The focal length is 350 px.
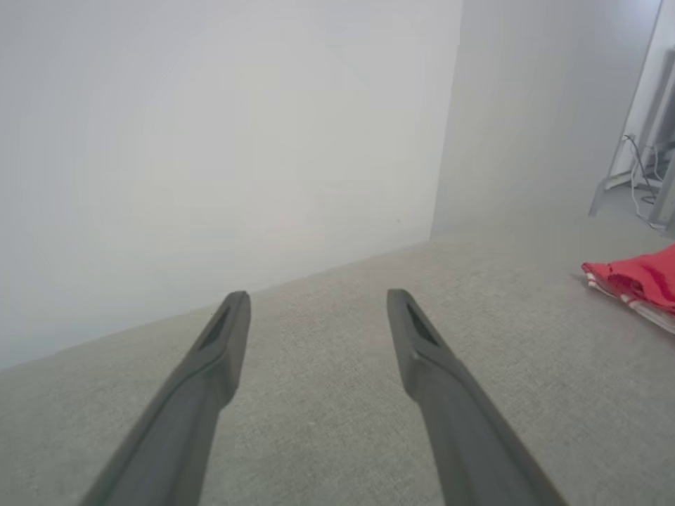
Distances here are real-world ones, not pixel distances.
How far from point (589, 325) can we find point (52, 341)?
1.885ft

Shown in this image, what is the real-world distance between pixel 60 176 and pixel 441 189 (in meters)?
0.651

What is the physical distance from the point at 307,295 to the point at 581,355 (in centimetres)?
21.3

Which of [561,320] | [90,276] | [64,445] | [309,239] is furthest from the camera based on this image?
[309,239]

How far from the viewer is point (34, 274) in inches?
14.71

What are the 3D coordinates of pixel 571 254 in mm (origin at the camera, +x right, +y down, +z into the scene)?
(251, 2, 375)

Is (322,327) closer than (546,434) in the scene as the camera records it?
No

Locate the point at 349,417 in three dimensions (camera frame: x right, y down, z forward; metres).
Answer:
(0.007, 0.097, 0.205)

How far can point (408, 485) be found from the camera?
17.2 centimetres

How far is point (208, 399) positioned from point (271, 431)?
0.147 metres

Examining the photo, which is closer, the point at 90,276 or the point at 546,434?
the point at 546,434

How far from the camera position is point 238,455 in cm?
18.6

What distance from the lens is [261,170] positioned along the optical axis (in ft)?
1.620

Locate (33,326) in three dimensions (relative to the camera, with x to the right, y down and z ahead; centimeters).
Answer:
(-36.9, 9.0, 39.1)

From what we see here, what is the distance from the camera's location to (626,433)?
0.195 meters

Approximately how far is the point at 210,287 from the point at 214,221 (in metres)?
0.103

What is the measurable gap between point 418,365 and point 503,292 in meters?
0.262

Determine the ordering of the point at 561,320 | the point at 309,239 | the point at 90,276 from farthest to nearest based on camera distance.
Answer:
the point at 309,239 > the point at 90,276 > the point at 561,320

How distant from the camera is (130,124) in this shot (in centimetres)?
36.9

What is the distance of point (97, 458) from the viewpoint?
18.4 cm

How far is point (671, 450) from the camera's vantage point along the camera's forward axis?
0.613 ft

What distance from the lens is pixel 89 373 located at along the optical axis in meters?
0.239

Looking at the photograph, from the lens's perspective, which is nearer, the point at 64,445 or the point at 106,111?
the point at 64,445
